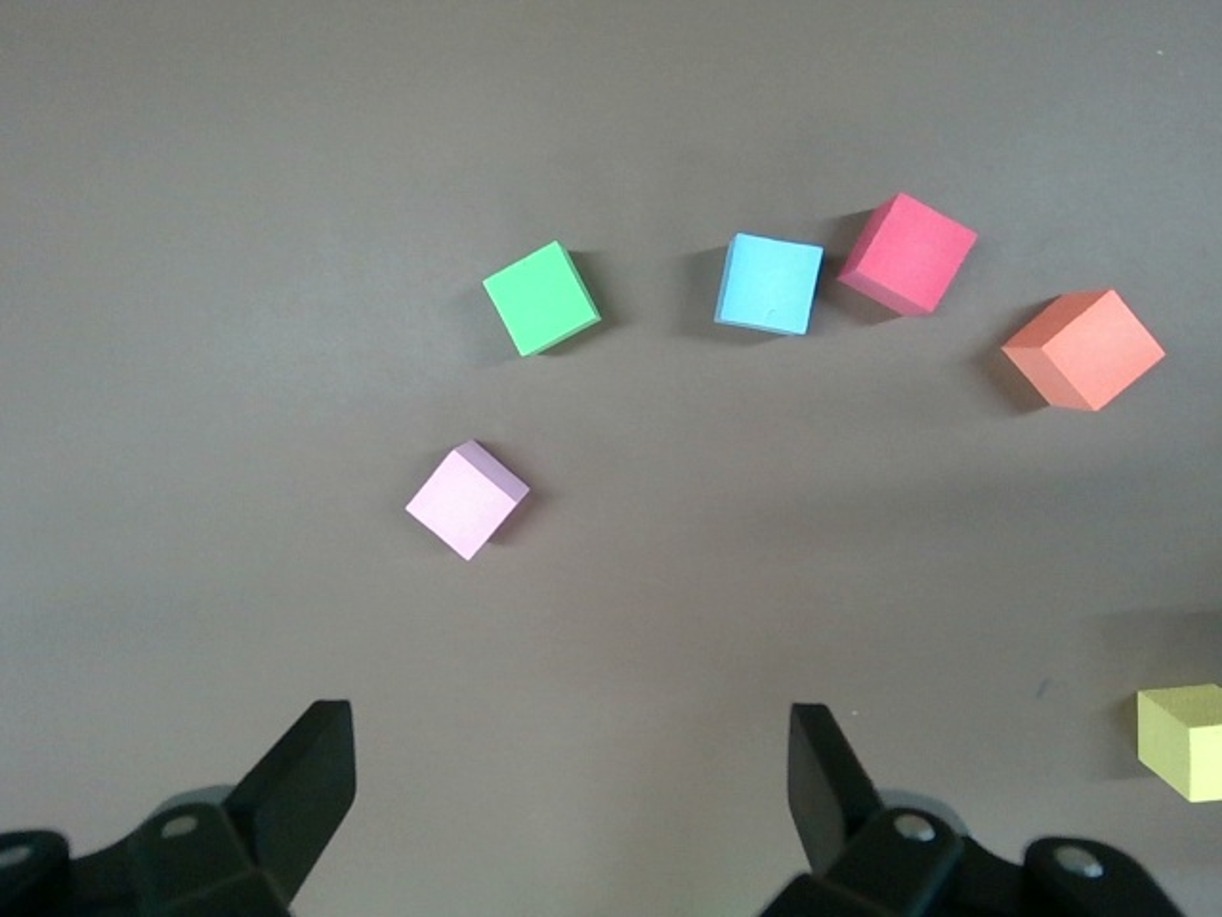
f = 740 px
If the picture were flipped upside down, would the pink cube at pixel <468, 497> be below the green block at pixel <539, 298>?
no
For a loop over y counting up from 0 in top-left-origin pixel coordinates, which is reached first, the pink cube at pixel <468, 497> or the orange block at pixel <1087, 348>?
the orange block
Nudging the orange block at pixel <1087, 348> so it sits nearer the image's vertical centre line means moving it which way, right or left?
left
